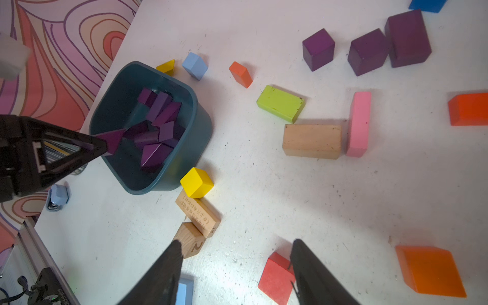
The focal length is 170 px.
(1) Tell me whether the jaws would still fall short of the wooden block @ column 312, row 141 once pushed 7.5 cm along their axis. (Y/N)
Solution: Y.
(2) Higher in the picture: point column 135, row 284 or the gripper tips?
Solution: The gripper tips.
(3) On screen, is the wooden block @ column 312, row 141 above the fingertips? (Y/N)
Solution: Y.
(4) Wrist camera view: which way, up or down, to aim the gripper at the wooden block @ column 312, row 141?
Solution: up
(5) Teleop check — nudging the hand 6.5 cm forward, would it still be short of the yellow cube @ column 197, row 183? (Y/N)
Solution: Y.
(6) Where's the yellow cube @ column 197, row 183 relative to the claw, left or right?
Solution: left
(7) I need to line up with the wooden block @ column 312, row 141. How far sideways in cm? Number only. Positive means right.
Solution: +8.6
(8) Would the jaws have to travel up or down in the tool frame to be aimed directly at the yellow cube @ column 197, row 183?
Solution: down
